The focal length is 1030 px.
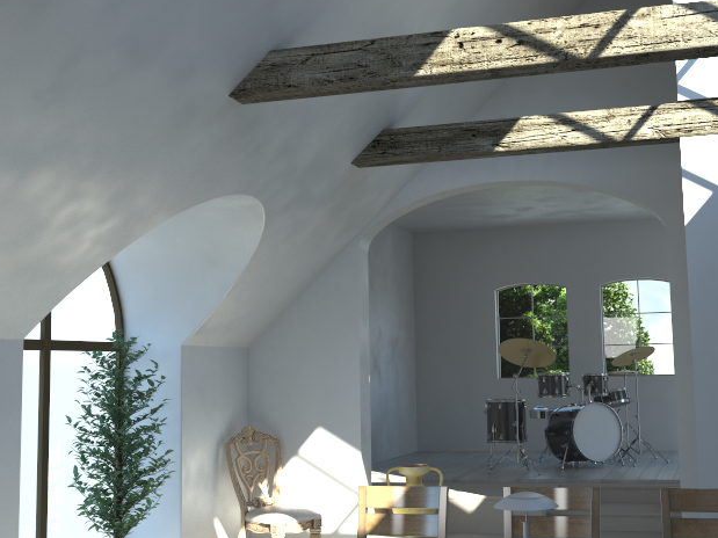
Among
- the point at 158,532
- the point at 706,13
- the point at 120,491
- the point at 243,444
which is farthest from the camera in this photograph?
the point at 243,444

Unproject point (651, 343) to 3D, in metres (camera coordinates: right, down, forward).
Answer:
(3.74, 0.96, 12.97)

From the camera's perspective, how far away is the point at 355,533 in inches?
338

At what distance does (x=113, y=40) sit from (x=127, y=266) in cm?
350

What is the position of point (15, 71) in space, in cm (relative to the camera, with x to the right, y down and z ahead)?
(-143, -83, 440)

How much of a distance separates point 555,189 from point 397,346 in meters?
3.40

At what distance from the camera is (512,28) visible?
518 cm

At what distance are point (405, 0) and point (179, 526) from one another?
4.22m

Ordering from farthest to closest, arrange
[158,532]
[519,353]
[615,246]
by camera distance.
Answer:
[615,246] > [519,353] > [158,532]

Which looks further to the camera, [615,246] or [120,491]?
[615,246]

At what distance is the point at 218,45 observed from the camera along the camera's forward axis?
526 centimetres

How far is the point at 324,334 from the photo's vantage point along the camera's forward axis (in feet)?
29.0

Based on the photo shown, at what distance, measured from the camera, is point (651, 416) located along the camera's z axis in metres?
12.8

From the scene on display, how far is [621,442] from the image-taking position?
35.6 ft

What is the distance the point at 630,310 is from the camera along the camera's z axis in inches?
516

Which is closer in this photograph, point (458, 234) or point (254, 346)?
point (254, 346)

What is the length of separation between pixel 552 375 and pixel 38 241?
6729mm

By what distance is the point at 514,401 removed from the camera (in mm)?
11101

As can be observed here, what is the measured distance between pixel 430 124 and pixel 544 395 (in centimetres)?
410

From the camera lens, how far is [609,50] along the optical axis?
5006mm

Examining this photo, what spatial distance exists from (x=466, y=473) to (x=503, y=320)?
3449 mm

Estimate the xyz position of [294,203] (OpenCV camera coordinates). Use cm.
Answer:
(-46, -47, 739)

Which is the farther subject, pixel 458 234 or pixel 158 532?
pixel 458 234
